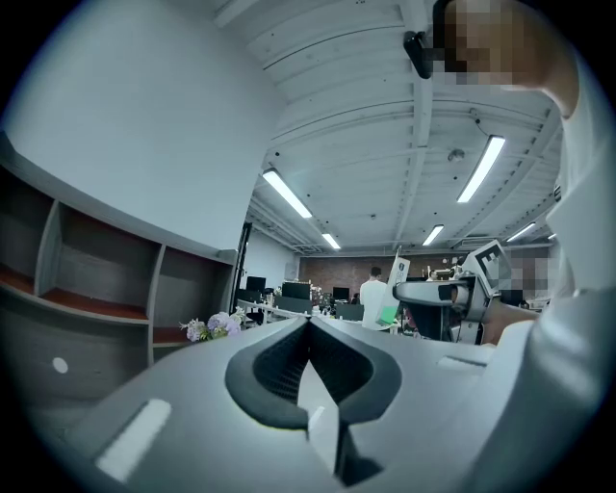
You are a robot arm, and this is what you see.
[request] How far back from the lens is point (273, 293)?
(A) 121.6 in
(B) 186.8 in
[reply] A
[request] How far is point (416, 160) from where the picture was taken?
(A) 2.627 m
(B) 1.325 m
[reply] B
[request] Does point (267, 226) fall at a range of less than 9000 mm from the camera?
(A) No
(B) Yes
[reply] B
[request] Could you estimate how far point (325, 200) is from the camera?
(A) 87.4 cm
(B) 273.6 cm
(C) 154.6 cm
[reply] B
